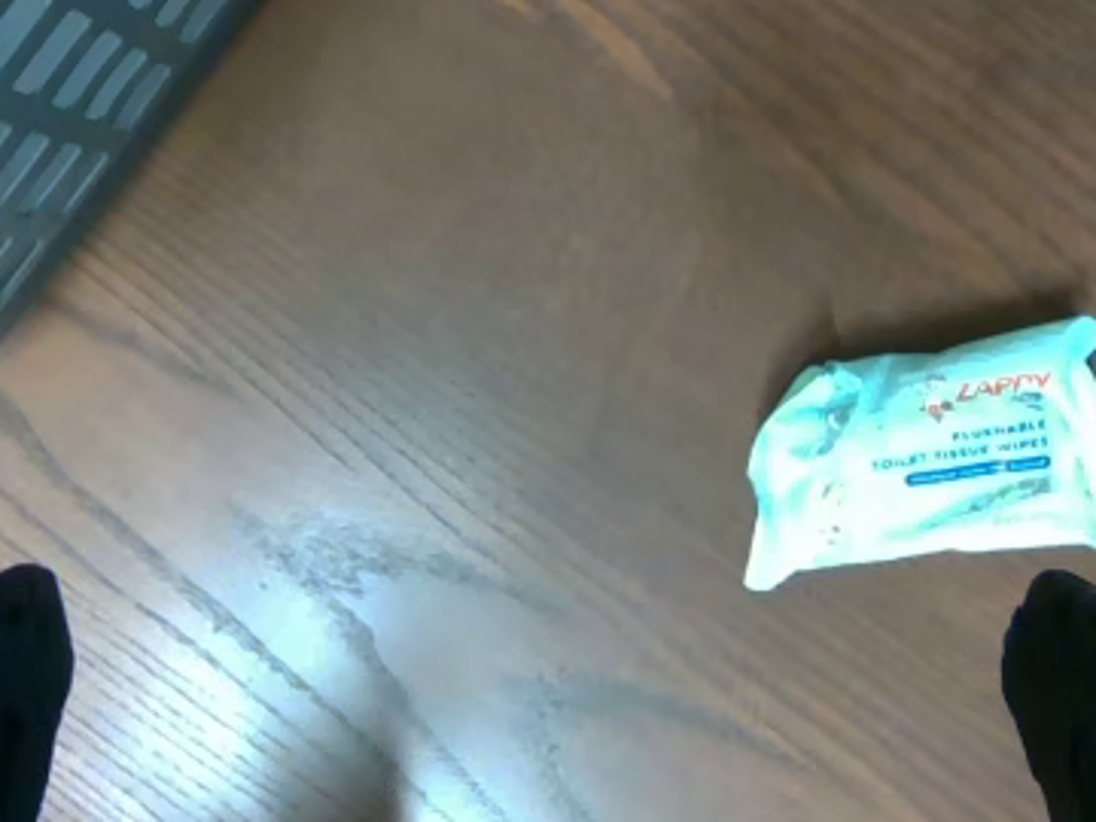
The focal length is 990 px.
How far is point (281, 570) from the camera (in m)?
0.371
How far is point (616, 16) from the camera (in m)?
0.375
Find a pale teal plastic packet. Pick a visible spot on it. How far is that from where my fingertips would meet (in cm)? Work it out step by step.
Where the fingertips would meet: at (520, 625), depth ≈ 9.5 cm
Pale teal plastic packet: at (927, 452), depth ≈ 33.7 cm
Forward = object depth - fingertip depth = 33.7 - 9.5 = 24.2 cm
Right of the fingertips ≈ 13.7 cm
Down from the fingertips ≈ 2.7 cm
Distance = √(forward² + right² + down²) = √(24.2² + 13.7² + 2.7²) = 27.9 cm
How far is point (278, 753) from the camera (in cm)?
36.8
